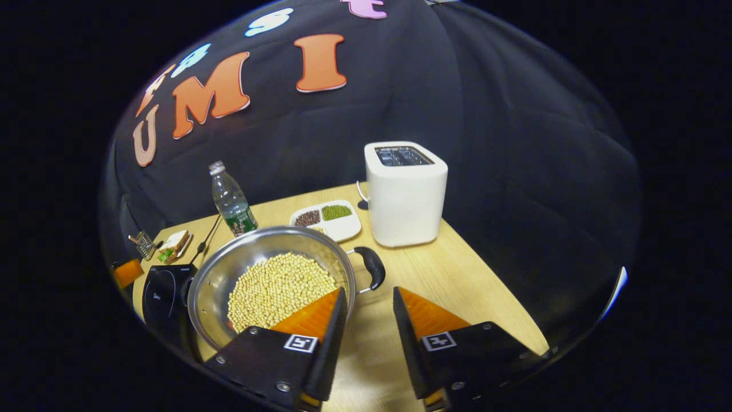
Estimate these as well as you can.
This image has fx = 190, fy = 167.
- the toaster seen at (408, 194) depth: 0.249 m.
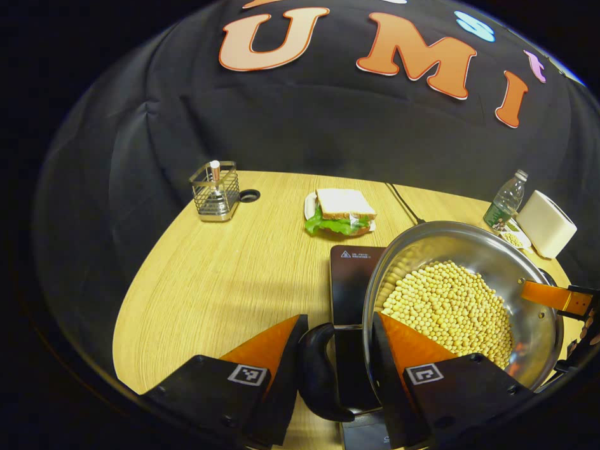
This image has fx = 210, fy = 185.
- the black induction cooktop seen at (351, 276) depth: 0.250 m.
